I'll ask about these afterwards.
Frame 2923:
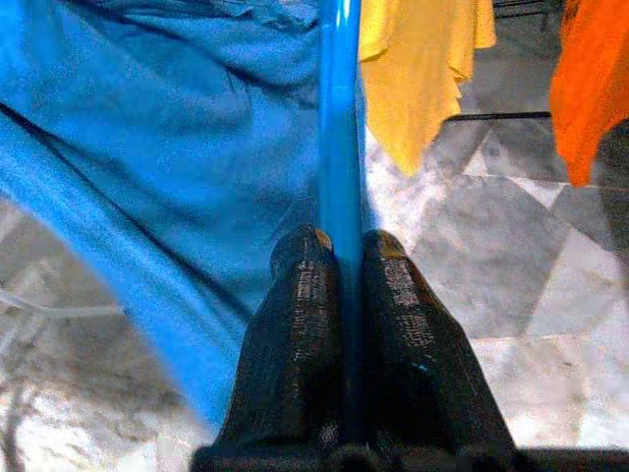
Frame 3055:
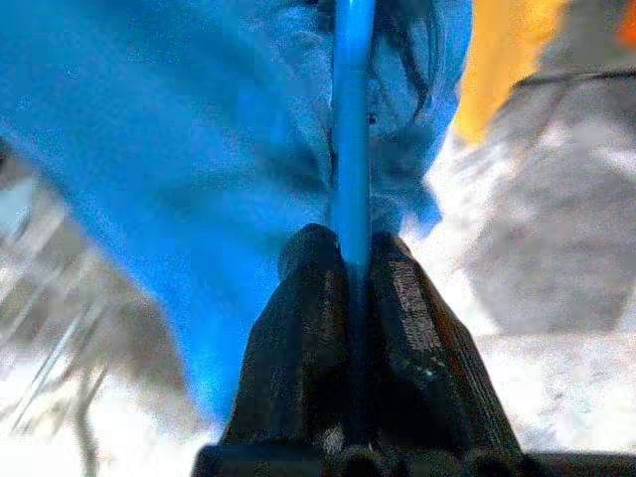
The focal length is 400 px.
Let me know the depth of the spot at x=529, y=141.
approx. 1.000 meters
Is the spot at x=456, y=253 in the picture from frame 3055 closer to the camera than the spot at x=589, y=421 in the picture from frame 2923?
no
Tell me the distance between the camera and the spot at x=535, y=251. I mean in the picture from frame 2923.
approx. 0.892 meters
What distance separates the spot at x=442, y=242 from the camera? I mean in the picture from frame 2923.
approx. 0.961 meters
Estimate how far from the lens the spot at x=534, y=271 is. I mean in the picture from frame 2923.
approx. 0.862 meters
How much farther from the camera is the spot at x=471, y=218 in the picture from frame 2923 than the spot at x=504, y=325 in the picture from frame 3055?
0.206 meters
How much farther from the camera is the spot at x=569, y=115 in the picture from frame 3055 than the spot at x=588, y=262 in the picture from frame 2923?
0.156 meters
